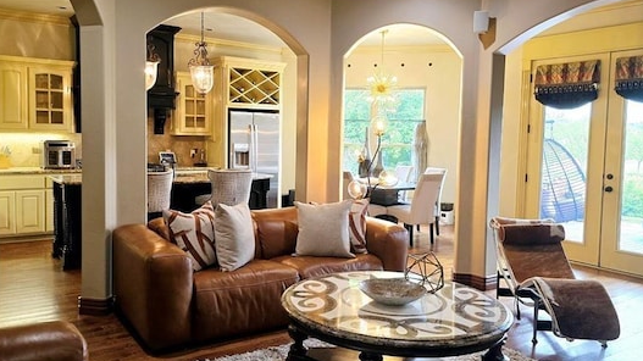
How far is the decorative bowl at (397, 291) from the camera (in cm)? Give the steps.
Endpoints: (362, 291), (426, 290)
Actual span ~ 36.1 cm
Apparent span = sqrt((426 - 362)**2 + (291 - 290)**2) = 64 px
Focal length ~ 500 px
Depth = focal length * actual span / apparent span = 500 * 36.1 / 64 = 282.0 cm
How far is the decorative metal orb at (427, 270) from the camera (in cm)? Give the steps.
Endpoints: (429, 251), (429, 293)
Actual span ~ 26.0 cm
Apparent span = 293 - 251 = 42 px
Depth = focal length * actual span / apparent span = 500 * 26.0 / 42 = 309.5 cm
